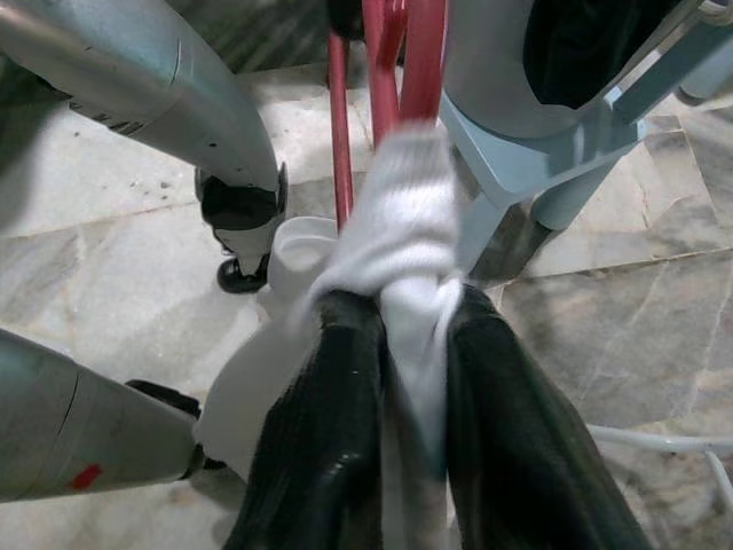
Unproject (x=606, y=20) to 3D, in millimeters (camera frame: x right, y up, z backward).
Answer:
(203, 213, -389)

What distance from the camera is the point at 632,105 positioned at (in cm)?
70.3

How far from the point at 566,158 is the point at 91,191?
842 millimetres

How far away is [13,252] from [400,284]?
98.1 cm

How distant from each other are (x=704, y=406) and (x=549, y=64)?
0.777 m

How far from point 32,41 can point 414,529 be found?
30.3cm

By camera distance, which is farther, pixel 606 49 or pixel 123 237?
pixel 123 237

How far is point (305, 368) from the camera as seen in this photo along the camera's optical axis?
6.8 centimetres

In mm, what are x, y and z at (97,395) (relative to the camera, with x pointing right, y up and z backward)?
(-181, -84, -308)

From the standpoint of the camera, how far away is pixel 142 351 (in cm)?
77.7

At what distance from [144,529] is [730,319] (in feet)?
3.748

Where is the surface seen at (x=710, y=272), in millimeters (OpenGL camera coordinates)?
(722, -2, -966)

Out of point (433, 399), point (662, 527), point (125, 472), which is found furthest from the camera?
point (662, 527)

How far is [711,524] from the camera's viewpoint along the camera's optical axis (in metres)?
0.806

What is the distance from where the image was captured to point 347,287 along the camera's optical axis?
0.082 meters

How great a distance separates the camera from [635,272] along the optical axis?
0.945m

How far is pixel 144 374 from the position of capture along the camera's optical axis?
0.763 metres

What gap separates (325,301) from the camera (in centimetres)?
8.3

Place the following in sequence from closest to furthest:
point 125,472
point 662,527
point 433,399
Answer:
point 433,399 < point 125,472 < point 662,527

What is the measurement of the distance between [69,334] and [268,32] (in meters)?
0.749

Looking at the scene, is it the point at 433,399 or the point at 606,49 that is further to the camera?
the point at 606,49

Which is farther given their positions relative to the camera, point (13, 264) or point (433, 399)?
point (13, 264)

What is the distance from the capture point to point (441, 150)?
79 mm
